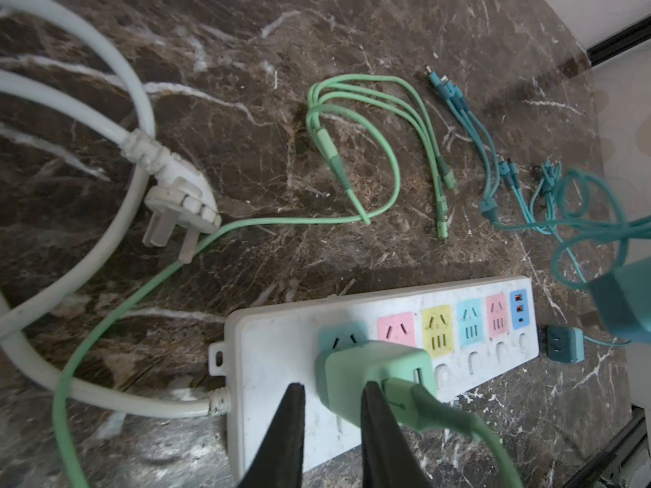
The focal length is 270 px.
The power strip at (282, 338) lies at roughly 13.9 centimeters from the camera.
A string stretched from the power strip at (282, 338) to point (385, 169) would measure 15.7 centimeters.
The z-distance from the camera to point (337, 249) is 19.8 centimeters.
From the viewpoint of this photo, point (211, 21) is 16.7 centimeters away.
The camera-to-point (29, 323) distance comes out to 11.1 centimeters.
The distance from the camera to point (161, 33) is 15.3 centimeters.
